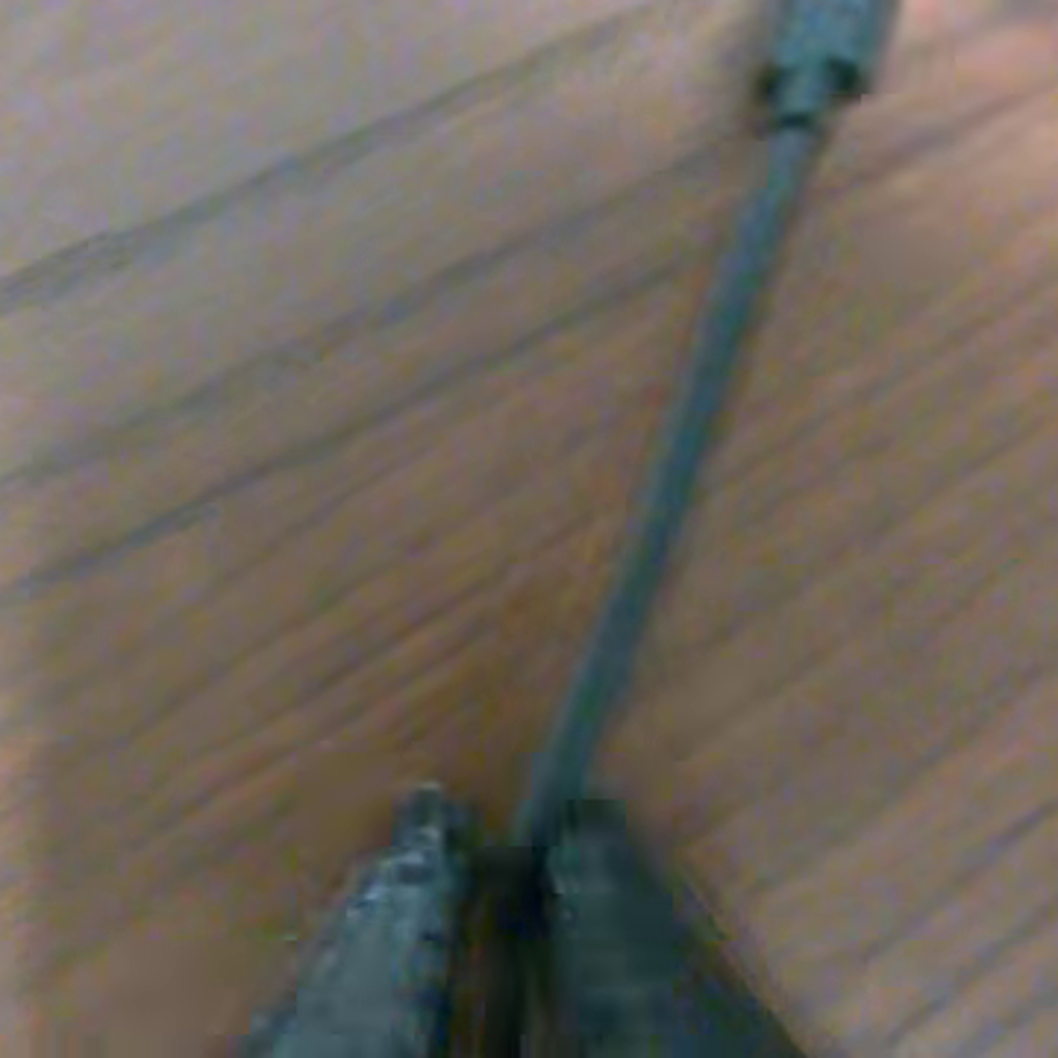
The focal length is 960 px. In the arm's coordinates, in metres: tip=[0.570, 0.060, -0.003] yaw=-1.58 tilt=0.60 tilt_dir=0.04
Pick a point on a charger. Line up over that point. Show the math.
Charger: at (677, 504)
Spot straight below the gripper: (473, 874)
Error right in the image ≈ 0.021 m
Error up in the image ≈ 0.037 m
Image right, in the arm's axes = (cos(yaw), sin(yaw)) = (cos(-1.58), sin(-1.58)) = (-0.009, -1.000)
Image up, in the arm's axes = (-sin(yaw), cos(yaw)) = (1.000, -0.009)
Move = error right × image right + error up × image up = 0.021 × (-0.009, -1.000) + 0.037 × (1.000, -0.009) = (0.037, -0.021) m
Target = tip + move = (0.570, 0.060) + (0.037, -0.021) = (0.607, 0.039) m
Length of the move = √(0.037² + (-0.021)²) = 0.043 m
Lined up before the move (within 0.02 m)? 0.043 ≥ 0.02, so no
